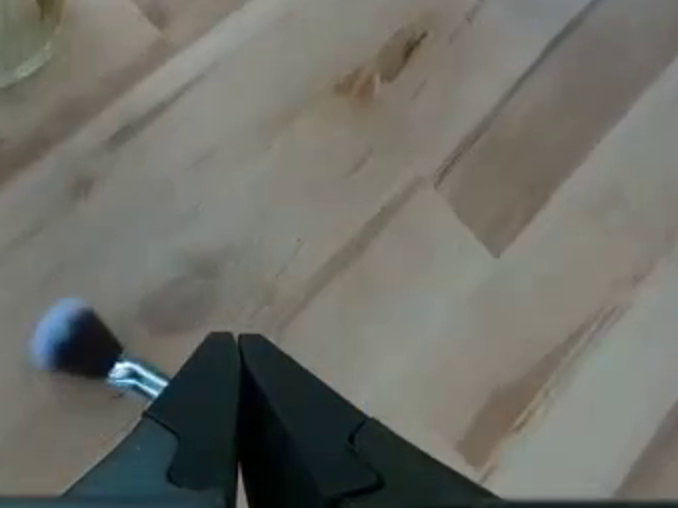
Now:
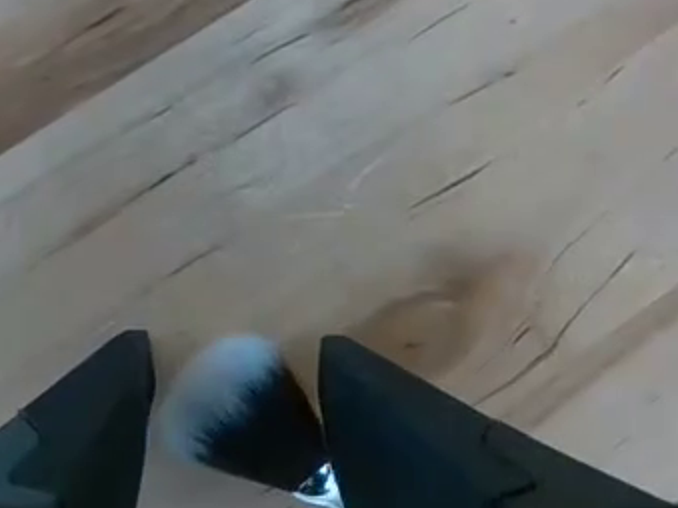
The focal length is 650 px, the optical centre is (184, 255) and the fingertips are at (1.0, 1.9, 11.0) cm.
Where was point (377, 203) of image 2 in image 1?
[146, 232]
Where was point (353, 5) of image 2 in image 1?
[118, 135]
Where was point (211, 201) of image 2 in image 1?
[53, 242]
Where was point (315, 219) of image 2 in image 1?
[111, 244]
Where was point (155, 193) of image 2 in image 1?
[22, 241]
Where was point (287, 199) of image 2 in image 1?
[96, 237]
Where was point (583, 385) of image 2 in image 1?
[293, 315]
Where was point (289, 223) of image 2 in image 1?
[99, 248]
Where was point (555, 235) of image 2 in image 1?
[252, 236]
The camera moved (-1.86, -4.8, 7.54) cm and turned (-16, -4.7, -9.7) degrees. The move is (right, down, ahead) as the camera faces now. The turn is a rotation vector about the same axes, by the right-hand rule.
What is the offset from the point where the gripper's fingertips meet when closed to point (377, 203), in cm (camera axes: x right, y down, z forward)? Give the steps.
Same point in image 1: (146, 232)
Lens distortion: small
Without the rotation = (146, 232) rotated by (16, 4.7, 9.7) degrees = (219, 43)
Shift in y = 43 - 203 = -160 px
Pixels from centre = 43 - 255 = -212 px
Depth = (focal length * move down - pixels from centre * move ahead) / shift = (650 * (-4.8) - (-212) * 7.54) / (-160) = (-3120 - (-1598.48)) / (-160) = -1521.52 / (-160) = 9.5 cm
Right of the camera = (x - centre x) * depth / focal length = (377 - 184) * 9.5 / 650 = 2.8 cm
Down from the camera = (y - centre y) * depth / focal length = (203 - 255) * 9.5 / 650 = -0.8 cm
From the fingertips = (right, down, depth) - fingertips = (2.8, -0.8, 9.5) - (1.0, 1.9, 11.0) = (1.8, -2.7, -1.5) cm
Between the fingers? no
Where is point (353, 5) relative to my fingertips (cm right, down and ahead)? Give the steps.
Same point in image 1: (118, 135)
Lens distortion: small
Without the rotation = (118, 135) rotated by (16, 4.7, 9.7) degrees = (207, -73)
Shift in x = 207 - 353 = -146 px
Pixels from centre = 207 - 184 = 23 px
Depth = (focal length * move right - pixels from centre * move ahead) / shift = (650 * (-1.86) - 23 * 7.54) / (-146) = (-1209 - 173.42) / (-146) = -1382.42 / (-146) = 9.5 cm
Right of the camera = (x - centre x) * depth / focal length = (353 - 184) * 9.5 / 650 = 2.5 cm
Down from the camera = (y - centre y) * depth / focal length = (5 - 255) * 9.5 / 650 = -3.7 cm
From the fingertips = (right, down, depth) - fingertips = (2.5, -3.7, 9.5) - (1.0, 1.9, 11.0) = (1.5, -5.6, -1.5) cm
Between the fingers? no
